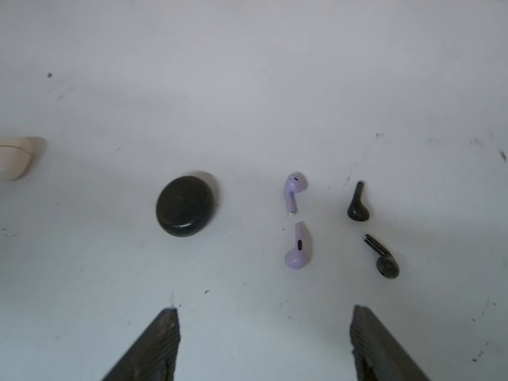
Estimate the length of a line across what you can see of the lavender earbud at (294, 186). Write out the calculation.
True span ≈ 3.0 cm
Opposite edges: (286, 207), (300, 173)
Span in the image = √((300 − 286)² + (207 − 173)²) = 37 px
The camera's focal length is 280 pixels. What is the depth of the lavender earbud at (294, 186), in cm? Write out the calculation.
Depth = focal length × true span ÷ span in the image = 280 × 3.0 ÷ 37 = 22.7 cm
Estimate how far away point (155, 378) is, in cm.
6.6
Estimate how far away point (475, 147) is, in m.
0.23
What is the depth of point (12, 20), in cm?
45.0
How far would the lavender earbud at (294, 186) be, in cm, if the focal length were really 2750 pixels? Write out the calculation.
Depth = focal length × true span ÷ span in the image = 2750 × 3.0 ÷ 37 = 223.0 cm
